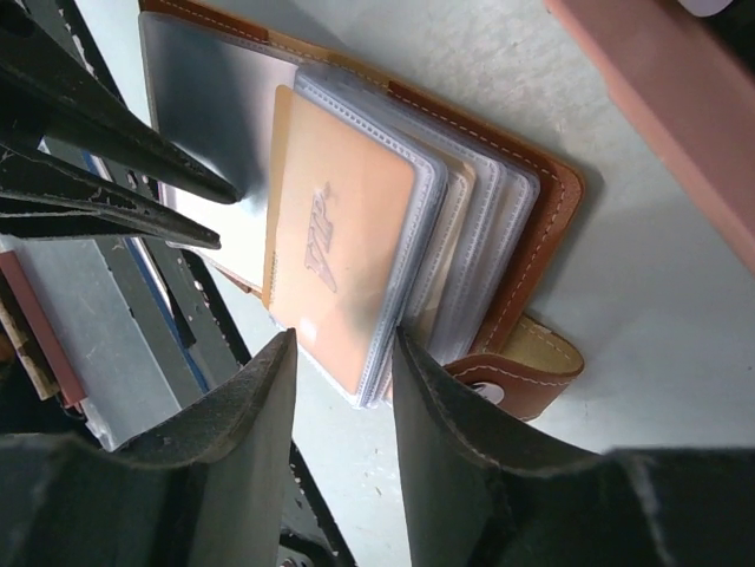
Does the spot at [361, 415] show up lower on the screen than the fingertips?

yes

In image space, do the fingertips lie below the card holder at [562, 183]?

yes

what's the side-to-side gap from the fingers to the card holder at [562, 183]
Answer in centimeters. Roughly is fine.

5 centimeters right

